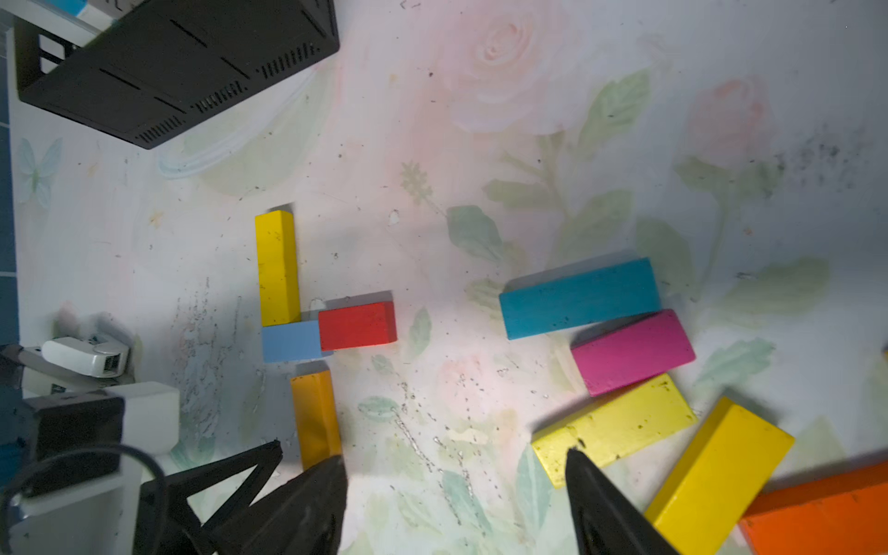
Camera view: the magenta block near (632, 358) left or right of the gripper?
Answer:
right
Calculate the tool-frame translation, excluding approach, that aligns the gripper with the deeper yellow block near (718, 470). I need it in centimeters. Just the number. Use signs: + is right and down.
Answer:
+14.6, +7.0
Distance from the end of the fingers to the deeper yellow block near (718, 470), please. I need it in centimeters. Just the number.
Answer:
16.9
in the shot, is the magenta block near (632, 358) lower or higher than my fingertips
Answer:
higher
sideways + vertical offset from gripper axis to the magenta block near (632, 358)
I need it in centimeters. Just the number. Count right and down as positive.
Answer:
+10.7, +2.9
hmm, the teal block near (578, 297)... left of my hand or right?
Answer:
right
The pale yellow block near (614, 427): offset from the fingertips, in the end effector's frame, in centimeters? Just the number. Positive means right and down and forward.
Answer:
+9.8, +6.4, +6.7
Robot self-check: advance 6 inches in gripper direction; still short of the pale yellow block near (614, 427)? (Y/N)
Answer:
N
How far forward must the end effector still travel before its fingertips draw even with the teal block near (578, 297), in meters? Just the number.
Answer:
0.105
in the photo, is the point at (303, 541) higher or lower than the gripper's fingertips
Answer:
lower
